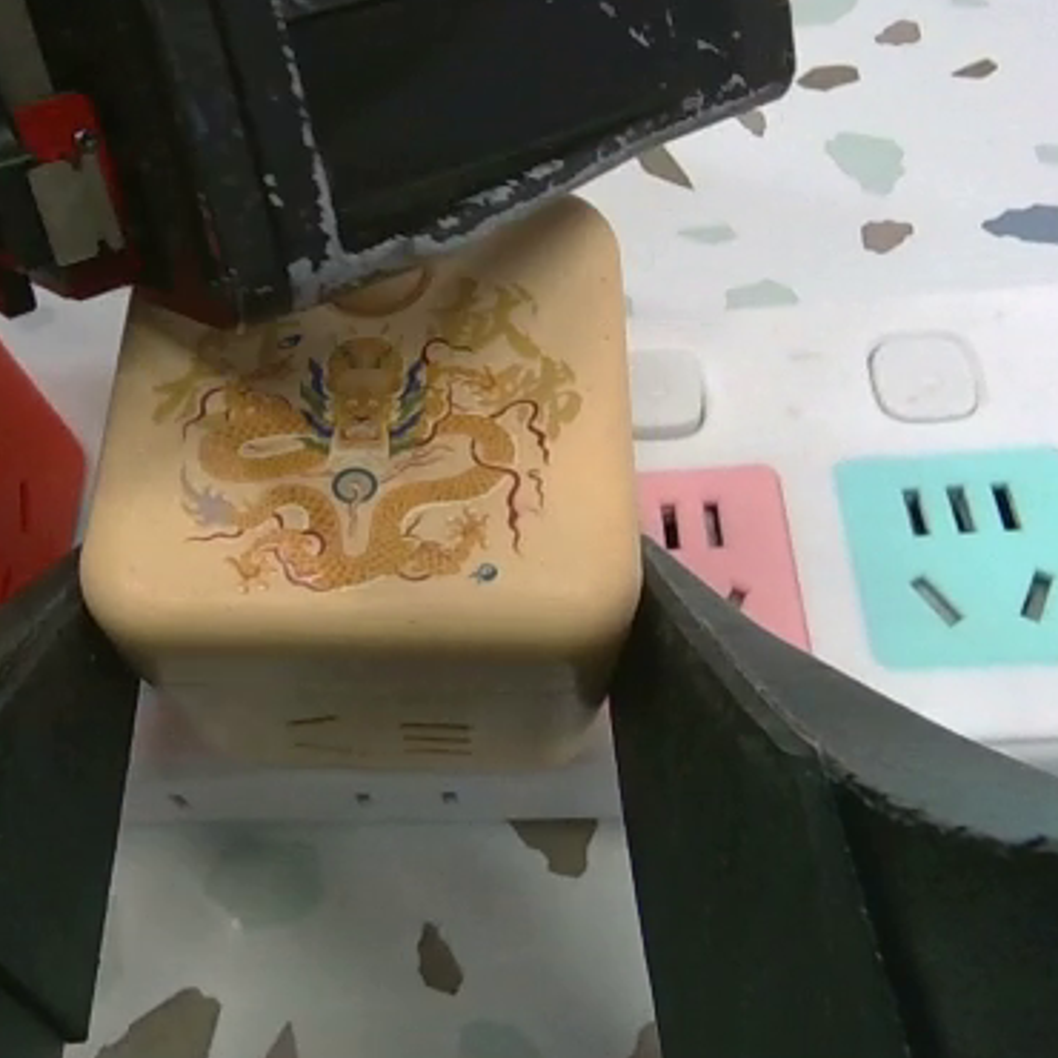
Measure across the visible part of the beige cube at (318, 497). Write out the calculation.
Actual span: about 5.8 cm
Edge pixels: (93, 513), (632, 477)
Apparent span = sqrt((632 - 93)^2 + (513 - 477)^2) = 540 px
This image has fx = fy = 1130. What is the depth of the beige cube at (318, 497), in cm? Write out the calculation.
Distance from the camera = focal length * actual span / apparent span = 1130 * 5.8 / 540 = 12.1 cm
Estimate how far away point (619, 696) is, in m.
0.133
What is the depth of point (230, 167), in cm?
9.0
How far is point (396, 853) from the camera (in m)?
0.171
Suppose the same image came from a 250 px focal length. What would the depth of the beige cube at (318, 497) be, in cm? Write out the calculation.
Distance from the camera = focal length * actual span / apparent span = 250 * 5.8 / 540 = 2.7 cm
